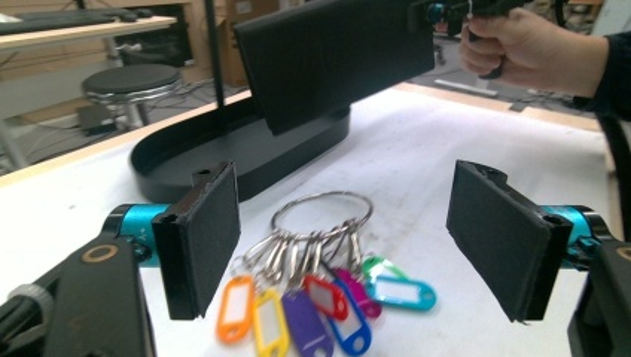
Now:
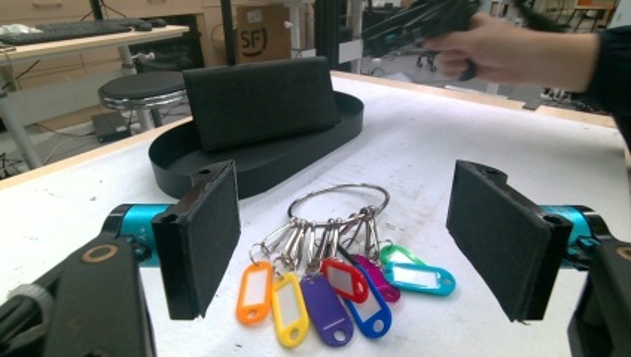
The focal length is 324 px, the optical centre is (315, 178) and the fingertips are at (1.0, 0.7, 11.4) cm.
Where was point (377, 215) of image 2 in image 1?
[360, 227]
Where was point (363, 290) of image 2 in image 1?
[344, 308]
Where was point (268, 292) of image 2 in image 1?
[249, 308]
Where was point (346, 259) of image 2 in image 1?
[328, 273]
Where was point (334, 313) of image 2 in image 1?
[314, 331]
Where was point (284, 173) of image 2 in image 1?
[270, 179]
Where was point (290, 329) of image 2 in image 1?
[271, 348]
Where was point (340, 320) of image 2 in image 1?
[320, 338]
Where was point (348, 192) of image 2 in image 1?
[333, 200]
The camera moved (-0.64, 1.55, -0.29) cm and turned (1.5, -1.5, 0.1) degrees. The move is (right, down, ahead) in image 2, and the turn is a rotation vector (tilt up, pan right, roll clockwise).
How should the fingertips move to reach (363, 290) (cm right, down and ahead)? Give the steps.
In image 1: (344, 308)
Lens distortion: small
With the camera's turn undone = (344, 308) rotated by (-1.5, 1.5, -0.1) degrees = (353, 318)
Shift in y = 318 - 290 = 28 px
Pixels from centre = 318 - 178 = 140 px
Depth = (focal length × move down - pixels from centre × move ahead) / shift = (324 × 1.55 - 140 × (-0.29)) / 28 = (502.2 - (-40.6)) / 28 = 542.8 / 28 = 19.4 cm
Right of the camera = (x - centre x) × depth / focal length = (363 - 315) × 19.4 / 324 = 2.9 cm
Down from the camera = (y - centre y) × depth / focal length = (290 - 178) × 19.4 / 324 = 6.7 cm
From the fingertips = (right, down, depth) - fingertips = (2.9, 6.7, 19.4) - (1.0, 0.7, 11.4) = (1.9, 6.0, 8.0) cm
Between the fingers? no
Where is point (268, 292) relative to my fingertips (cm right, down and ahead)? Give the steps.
In image 1: (249, 308)
Lens distortion: small
With the camera's turn undone = (249, 308) rotated by (-1.5, 1.5, -0.1) degrees = (257, 317)
Shift in y = 317 - 292 = 25 px
Pixels from centre = 317 - 178 = 139 px
Depth = (focal length × move down - pixels from centre × move ahead) / shift = (324 × 1.55 - 139 × (-0.29)) / 25 = (502.2 - (-40.31)) / 25 = 542.51 / 25 = 21.7 cm
Right of the camera = (x - centre x) × depth / focal length = (268 - 315) × 21.7 / 324 = -3.1 cm
Down from the camera = (y - centre y) × depth / focal length = (292 - 178) × 21.7 / 324 = 7.6 cm
From the fingertips = (right, down, depth) - fingertips = (-3.1, 7.6, 21.7) - (1.0, 0.7, 11.4) = (-4.1, 6.9, 10.3) cm
Between the fingers? no
